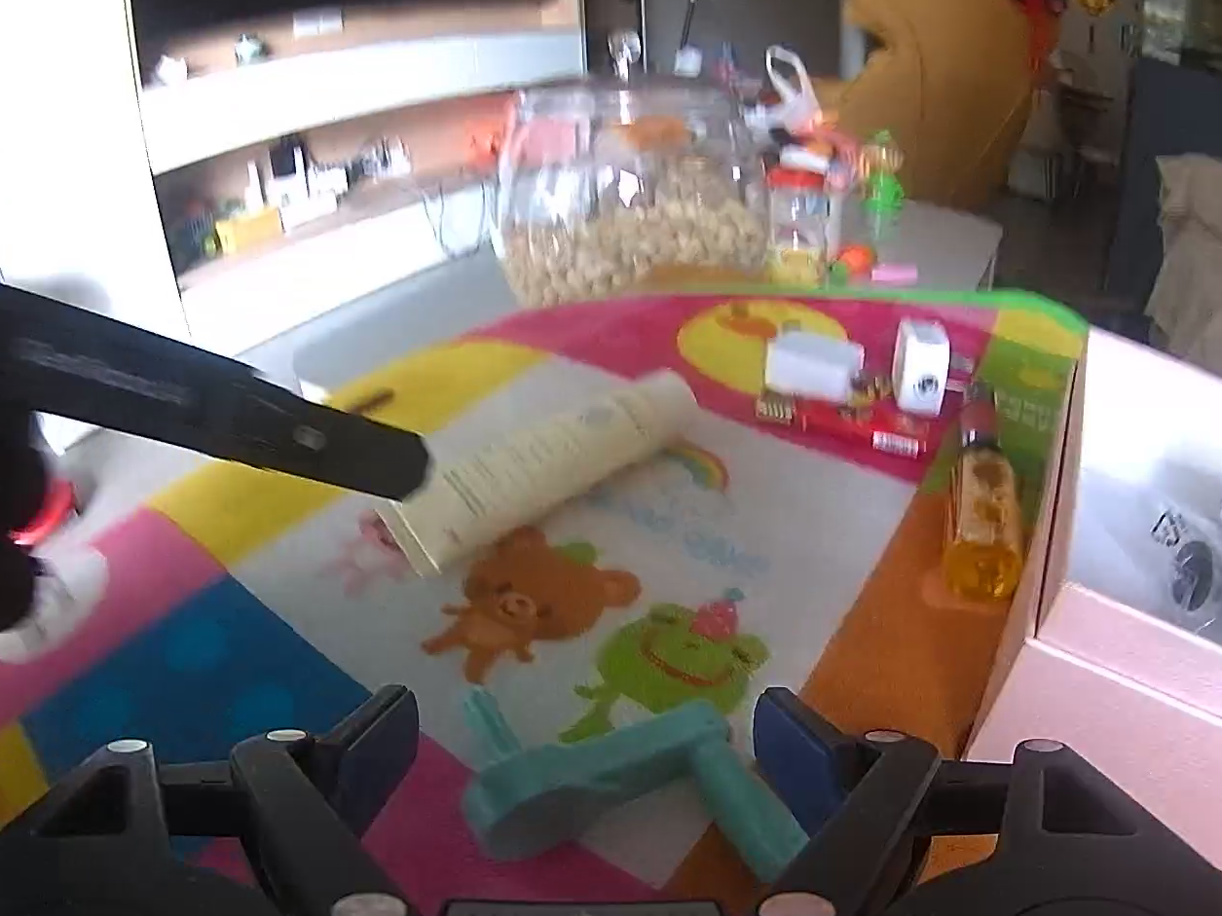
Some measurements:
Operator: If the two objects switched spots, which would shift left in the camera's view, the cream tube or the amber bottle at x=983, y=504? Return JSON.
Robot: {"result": "the amber bottle"}
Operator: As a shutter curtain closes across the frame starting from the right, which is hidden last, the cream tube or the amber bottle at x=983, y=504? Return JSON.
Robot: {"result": "the cream tube"}
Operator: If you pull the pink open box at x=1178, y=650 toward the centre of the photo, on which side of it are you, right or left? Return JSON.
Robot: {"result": "left"}
